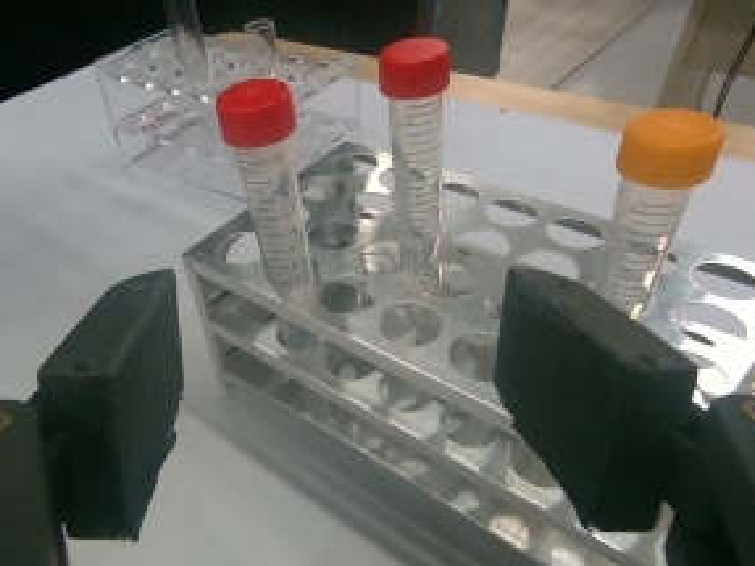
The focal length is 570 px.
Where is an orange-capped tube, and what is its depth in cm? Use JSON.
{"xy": [669, 148], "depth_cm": 13.1}
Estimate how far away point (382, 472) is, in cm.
21.9
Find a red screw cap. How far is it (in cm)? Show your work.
Pixel: (256, 109)
Edges: (219, 121), (293, 105)
Span in pixels = √((293 − 219)² + (121 − 105)²) = 76 px
Real span ≈ 2.0 cm
Distance = focal length × real span ÷ span in pixels = 570 × 2.0 ÷ 76 = 15.0 cm
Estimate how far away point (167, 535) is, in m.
0.208
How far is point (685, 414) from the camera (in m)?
0.072
